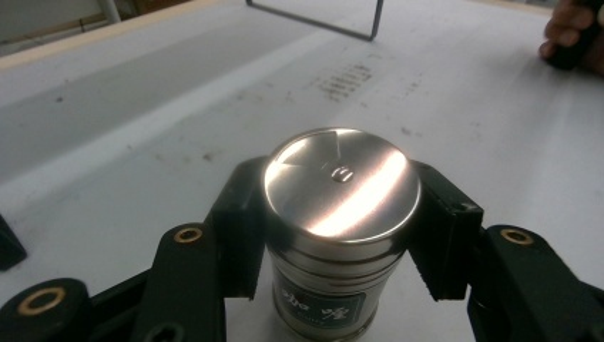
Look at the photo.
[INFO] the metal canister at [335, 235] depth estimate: 59 millimeters
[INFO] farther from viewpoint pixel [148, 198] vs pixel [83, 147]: pixel [83, 147]
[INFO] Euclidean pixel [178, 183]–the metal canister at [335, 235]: 157 millimeters
